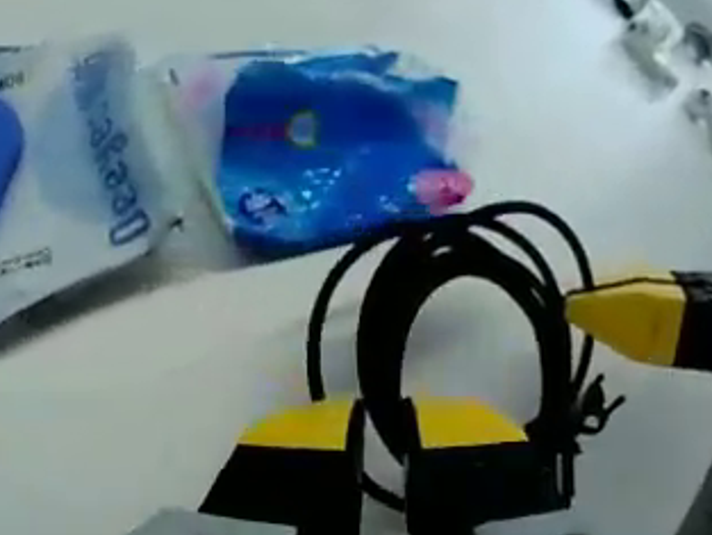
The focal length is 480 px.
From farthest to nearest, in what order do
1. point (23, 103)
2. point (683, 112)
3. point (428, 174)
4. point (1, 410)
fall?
1. point (683, 112)
2. point (428, 174)
3. point (23, 103)
4. point (1, 410)

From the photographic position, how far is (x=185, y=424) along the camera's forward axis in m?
0.145

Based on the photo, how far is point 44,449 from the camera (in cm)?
11.9

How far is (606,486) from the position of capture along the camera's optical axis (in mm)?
212

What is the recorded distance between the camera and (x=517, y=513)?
0.066m

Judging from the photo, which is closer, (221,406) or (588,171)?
(221,406)

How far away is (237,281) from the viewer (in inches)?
6.91

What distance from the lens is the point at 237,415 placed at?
0.507ft

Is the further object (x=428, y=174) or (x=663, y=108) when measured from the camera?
(x=663, y=108)

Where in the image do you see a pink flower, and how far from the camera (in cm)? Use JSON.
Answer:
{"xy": [442, 187], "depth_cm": 22.7}

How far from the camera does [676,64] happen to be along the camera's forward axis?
75.2 centimetres

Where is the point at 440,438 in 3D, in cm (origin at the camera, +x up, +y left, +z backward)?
(-3.4, -1.6, -9.1)

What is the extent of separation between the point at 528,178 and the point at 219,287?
0.686 ft

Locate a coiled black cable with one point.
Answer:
(472, 315)

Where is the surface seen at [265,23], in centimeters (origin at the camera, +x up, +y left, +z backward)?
(13.4, 5.2, -24.2)

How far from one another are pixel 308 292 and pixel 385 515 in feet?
0.296

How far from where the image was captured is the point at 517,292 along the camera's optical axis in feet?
0.594

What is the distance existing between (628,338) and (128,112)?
19.4cm

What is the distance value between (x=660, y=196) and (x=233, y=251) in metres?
0.401
